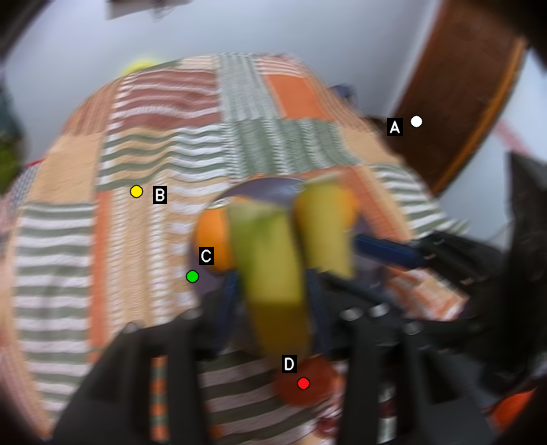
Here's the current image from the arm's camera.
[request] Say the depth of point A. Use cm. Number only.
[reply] 149.8
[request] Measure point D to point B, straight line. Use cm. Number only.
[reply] 26.6
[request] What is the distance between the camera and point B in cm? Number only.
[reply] 22.0
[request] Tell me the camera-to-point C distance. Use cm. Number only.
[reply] 16.4
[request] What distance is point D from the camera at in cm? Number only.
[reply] 11.2
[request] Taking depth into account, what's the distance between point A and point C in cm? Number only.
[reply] 218.2
